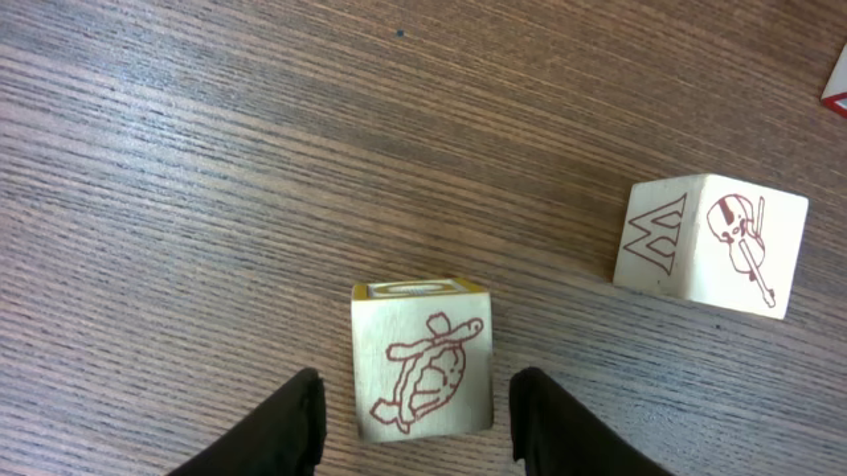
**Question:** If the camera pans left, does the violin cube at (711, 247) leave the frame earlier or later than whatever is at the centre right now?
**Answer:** earlier

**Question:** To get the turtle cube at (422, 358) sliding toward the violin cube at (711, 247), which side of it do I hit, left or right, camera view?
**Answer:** left

